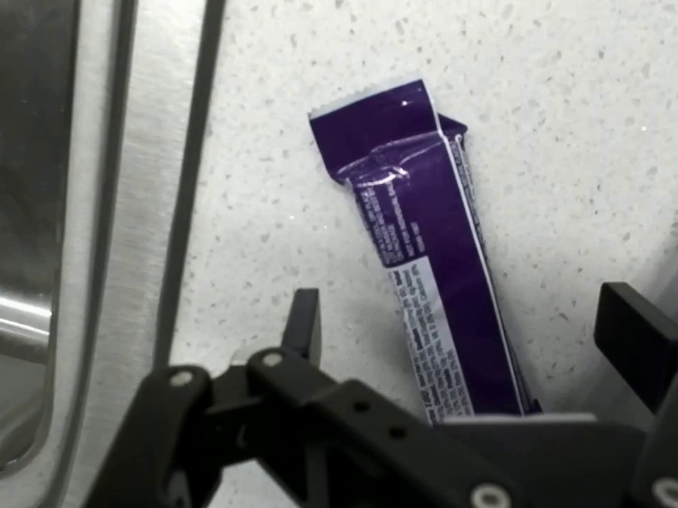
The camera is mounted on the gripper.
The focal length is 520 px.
> Let me know whether the finely printed purple bar seen at (x=431, y=233) is farther from the camera than 10 inches. Yes or no?
no
> Let me know whether the surface at (x=41, y=137) is farther from the camera than 20 inches. Yes or no?
no
> Let me know whether the surface at (x=228, y=224) is farther from the camera than 5 inches. Yes or no?
yes
